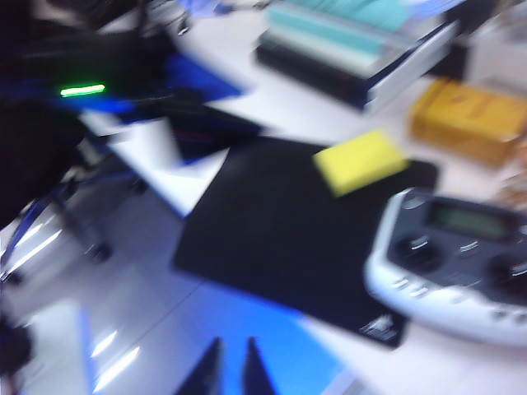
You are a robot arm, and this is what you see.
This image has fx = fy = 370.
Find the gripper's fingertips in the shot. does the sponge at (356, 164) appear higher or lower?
The sponge at (356, 164) is higher in the shot.
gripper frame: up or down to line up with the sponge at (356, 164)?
In the gripper frame, the vertical direction toward the sponge at (356, 164) is down.
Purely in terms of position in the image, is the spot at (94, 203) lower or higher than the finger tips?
In the image, the spot at (94, 203) appears higher than the finger tips.
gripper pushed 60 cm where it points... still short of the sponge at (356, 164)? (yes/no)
no
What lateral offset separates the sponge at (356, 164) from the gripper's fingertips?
Roughly 11.9 cm to the right for the sponge at (356, 164).
